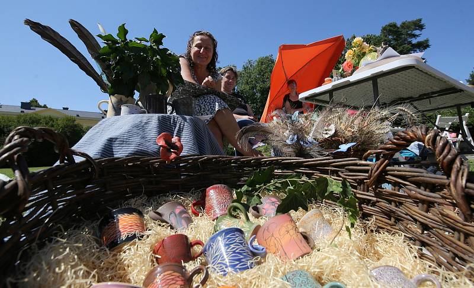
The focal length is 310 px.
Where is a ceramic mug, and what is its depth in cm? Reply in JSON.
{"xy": [231, 251], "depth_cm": 54.3}
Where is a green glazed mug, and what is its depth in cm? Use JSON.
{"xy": [237, 221], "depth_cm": 67.8}
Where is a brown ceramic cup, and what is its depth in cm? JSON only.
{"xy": [284, 238], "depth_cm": 57.6}
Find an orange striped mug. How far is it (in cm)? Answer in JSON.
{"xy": [121, 227], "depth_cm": 63.8}
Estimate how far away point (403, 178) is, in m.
0.626
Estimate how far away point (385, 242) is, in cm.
66.1
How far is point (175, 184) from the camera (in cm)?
96.2
